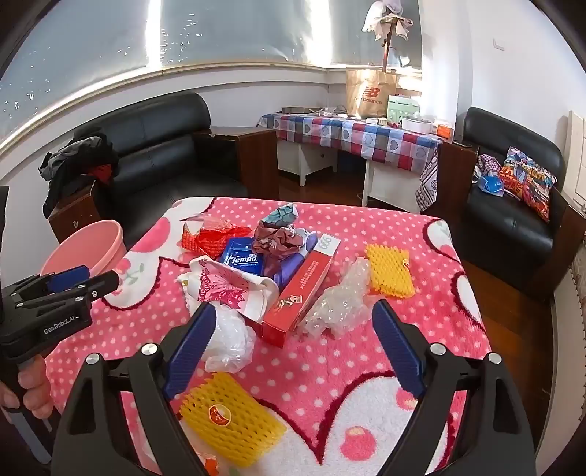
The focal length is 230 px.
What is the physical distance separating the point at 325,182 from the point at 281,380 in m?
1.679

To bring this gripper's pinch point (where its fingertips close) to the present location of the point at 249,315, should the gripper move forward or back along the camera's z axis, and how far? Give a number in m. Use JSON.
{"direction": "forward", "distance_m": 0.060}

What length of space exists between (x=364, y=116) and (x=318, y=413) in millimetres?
1639

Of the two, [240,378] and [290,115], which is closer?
[240,378]

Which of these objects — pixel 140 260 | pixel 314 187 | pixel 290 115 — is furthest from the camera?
pixel 314 187

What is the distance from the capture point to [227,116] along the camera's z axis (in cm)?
137.4

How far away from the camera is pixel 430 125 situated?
3.341 ft

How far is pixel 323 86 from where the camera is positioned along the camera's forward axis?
6.038 feet

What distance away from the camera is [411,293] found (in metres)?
0.223

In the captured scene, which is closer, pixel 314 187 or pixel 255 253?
pixel 255 253

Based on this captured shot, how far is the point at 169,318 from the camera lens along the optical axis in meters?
0.219

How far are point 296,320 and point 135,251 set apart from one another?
0.283 meters

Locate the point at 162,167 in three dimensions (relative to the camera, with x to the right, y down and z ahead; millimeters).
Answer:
(-653, -369, 938)

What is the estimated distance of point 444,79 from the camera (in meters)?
0.965

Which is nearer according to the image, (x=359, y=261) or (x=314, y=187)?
(x=359, y=261)

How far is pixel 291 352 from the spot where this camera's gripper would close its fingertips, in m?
0.093

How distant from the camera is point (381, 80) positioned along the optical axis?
1163 millimetres

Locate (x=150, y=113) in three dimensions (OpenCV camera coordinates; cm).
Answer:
(-75.2, -67.2, 86.8)

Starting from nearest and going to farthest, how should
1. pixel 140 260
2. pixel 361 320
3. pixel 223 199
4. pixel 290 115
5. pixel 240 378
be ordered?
pixel 240 378
pixel 361 320
pixel 140 260
pixel 223 199
pixel 290 115

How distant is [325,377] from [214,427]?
103 millimetres

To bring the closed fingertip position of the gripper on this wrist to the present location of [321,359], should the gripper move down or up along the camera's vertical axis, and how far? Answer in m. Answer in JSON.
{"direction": "down", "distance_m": 0.072}

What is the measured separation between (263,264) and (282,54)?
6.144 feet

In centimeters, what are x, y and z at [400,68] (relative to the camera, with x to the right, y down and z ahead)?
(83.2, -135.4, 122.6)

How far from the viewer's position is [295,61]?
57.25 inches

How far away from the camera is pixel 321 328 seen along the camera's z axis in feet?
0.615

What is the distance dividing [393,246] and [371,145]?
990 millimetres

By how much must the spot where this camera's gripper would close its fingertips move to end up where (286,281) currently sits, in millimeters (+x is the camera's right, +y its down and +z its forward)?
(-9, 5, 101)
